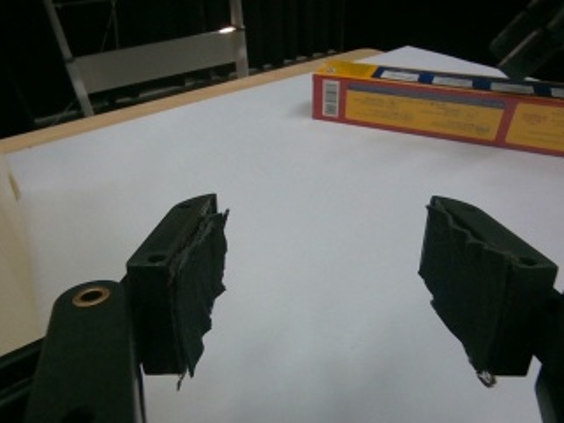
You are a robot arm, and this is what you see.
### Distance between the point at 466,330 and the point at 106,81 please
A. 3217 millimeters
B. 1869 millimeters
B

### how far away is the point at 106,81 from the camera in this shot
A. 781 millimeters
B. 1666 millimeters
B

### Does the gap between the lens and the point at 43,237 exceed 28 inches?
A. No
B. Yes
A

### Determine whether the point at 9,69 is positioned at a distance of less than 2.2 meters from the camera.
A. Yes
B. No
A

